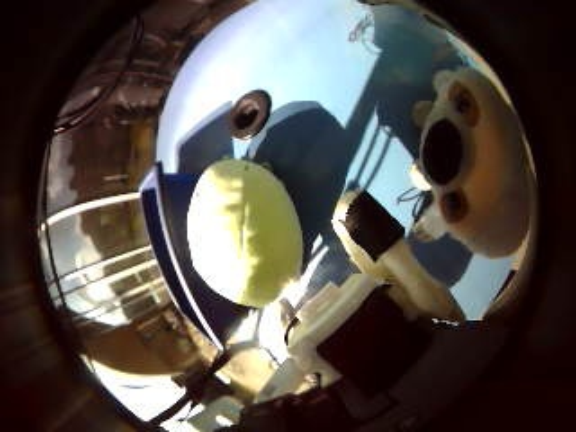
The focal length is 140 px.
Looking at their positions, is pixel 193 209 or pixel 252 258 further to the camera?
pixel 193 209

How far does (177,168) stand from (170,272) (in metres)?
0.296

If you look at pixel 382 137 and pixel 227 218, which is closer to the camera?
pixel 227 218

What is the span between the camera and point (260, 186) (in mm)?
91

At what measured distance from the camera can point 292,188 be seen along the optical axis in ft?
0.516

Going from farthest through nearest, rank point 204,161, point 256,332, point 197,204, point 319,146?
point 256,332, point 204,161, point 319,146, point 197,204

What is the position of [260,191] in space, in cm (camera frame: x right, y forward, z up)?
(-1.8, 8.9, 1.4)

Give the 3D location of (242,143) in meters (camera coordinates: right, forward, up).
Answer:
(-0.065, 0.178, 0.100)

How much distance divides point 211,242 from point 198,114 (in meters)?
0.302

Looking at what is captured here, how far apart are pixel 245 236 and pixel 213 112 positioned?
0.847 feet

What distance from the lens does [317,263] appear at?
16.2 centimetres

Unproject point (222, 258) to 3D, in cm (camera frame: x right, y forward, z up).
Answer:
(-4.1, 7.9, -2.9)

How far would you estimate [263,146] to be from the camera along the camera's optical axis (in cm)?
16.3

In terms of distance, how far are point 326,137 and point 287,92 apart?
8.2 cm

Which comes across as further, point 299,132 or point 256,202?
point 299,132

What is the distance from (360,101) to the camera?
102 millimetres

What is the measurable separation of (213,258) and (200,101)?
33.3 cm

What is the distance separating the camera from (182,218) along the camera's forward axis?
0.166 m

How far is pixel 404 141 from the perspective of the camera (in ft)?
0.307

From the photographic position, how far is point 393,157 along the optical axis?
10.3cm

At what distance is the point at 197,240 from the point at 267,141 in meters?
0.138

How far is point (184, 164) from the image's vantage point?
0.881 ft

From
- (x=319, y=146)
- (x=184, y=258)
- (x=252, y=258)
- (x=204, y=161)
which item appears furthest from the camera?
(x=204, y=161)
